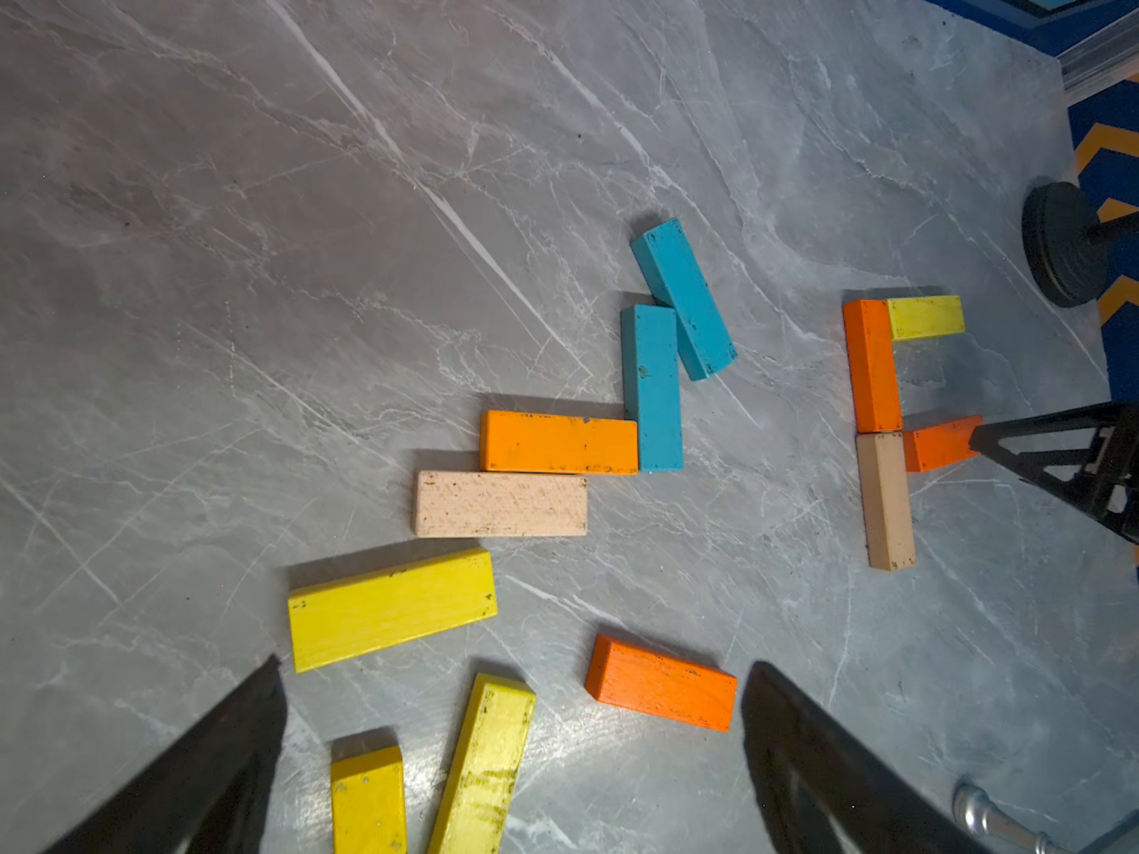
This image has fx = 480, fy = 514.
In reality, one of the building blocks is 0.028 meters wide.
